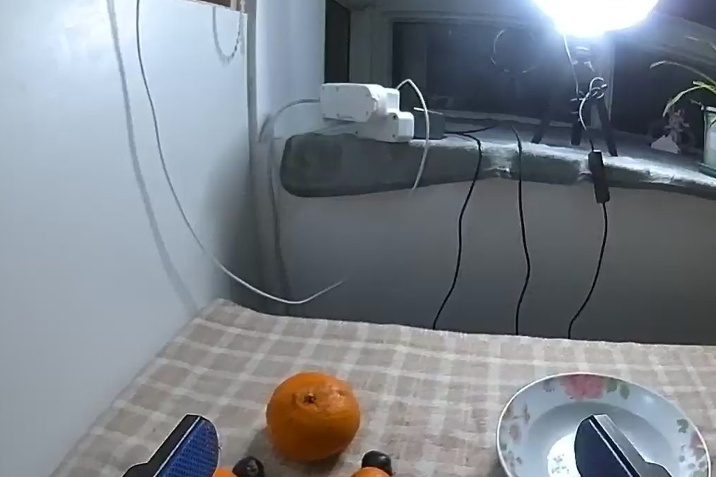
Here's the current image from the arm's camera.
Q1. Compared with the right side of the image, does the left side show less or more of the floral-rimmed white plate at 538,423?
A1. Less

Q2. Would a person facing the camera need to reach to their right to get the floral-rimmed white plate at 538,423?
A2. No

